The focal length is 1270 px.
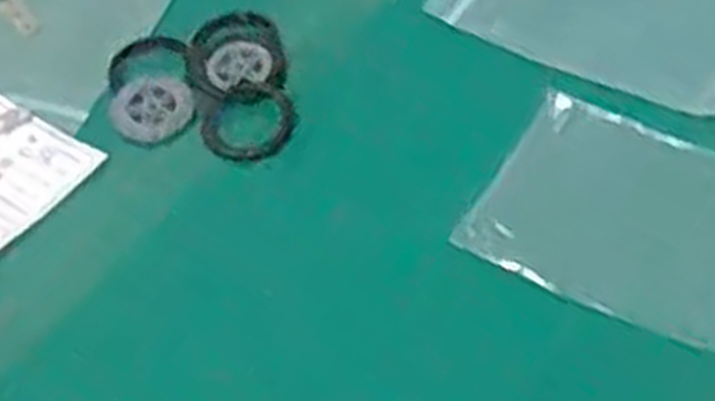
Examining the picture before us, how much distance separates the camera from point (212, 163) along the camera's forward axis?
0.503m

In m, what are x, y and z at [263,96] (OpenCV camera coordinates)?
(-0.039, -0.043, 0.526)

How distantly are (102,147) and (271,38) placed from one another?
88 millimetres

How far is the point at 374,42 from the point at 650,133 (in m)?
0.124

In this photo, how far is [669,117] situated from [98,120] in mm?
231

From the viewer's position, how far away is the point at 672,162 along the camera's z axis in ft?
1.583

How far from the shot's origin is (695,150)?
1.591 feet

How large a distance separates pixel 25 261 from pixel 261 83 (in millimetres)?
122

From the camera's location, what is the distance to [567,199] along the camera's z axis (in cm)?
47.3

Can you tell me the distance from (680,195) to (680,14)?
0.329ft

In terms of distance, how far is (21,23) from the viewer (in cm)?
58.3

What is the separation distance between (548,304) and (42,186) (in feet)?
0.680

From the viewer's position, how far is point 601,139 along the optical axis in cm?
48.9

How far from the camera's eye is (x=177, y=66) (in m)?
0.548

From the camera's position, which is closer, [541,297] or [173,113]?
[541,297]

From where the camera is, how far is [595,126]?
49.5cm

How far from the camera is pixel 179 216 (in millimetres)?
485

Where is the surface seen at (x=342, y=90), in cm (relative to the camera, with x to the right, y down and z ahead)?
(-0.6, -4.5, 52.3)

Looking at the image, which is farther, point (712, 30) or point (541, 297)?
point (712, 30)

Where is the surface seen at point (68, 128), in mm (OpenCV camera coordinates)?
(-122, -30, 535)
